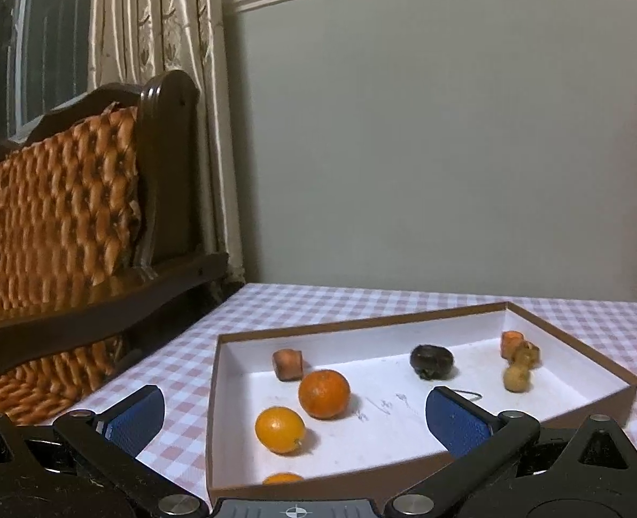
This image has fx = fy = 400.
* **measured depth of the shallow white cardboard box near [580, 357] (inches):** 12.2
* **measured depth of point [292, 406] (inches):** 12.8
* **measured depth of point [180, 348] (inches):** 17.8
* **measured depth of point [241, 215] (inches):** 29.3
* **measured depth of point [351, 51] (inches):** 24.2
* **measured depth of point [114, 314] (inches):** 16.9
